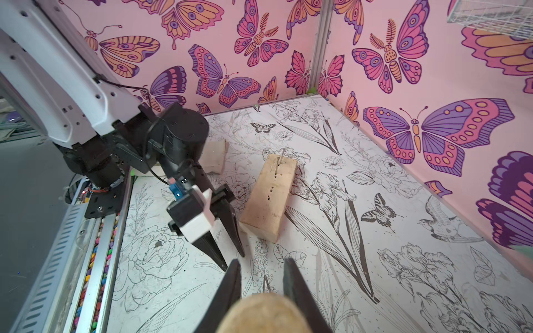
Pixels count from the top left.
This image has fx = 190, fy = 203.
The picture puts the wooden block at pixel [261, 215] at a depth of three hundred eighty-three millimetres.
To fit around the wooden block at pixel [261, 215], the fingers should spread eighty millimetres.
The maximum extent of the wooden block at pixel [261, 215] is roughly two hundred two millimetres.
